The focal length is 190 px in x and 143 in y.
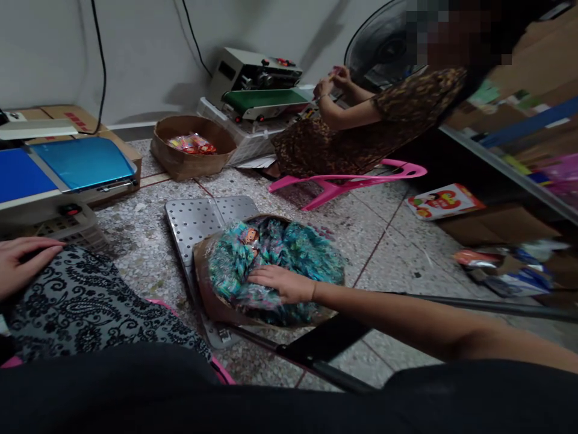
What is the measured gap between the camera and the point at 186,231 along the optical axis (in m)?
0.65

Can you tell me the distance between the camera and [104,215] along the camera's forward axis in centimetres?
56.7

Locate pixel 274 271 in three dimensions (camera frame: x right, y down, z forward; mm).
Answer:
(-29, 146, 399)

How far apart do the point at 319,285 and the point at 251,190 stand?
89.8 centimetres

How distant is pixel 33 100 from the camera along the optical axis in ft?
1.16

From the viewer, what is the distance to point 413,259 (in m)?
1.90

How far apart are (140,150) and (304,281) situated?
1.09 meters

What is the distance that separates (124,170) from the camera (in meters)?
0.30

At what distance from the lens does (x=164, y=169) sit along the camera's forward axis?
83.3 centimetres

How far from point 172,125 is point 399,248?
6.326ft

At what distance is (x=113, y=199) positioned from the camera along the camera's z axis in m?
0.60

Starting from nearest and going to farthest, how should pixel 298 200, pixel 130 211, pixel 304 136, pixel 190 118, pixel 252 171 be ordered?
pixel 130 211
pixel 190 118
pixel 304 136
pixel 252 171
pixel 298 200

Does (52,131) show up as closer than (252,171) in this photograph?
Yes

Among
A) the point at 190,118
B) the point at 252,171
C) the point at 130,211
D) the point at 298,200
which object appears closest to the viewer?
the point at 130,211

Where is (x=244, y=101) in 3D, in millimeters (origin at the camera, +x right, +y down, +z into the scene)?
(-205, -745, 897)

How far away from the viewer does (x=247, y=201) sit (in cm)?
91.7

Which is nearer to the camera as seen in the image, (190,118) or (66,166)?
(66,166)

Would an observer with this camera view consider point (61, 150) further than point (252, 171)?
No

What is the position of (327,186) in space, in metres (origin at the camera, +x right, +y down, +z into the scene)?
(0.195, -0.225, 1.213)

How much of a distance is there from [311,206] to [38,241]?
4.261 feet

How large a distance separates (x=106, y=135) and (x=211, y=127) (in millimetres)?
548

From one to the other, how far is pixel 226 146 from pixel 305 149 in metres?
0.41

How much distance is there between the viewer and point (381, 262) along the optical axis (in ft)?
5.23
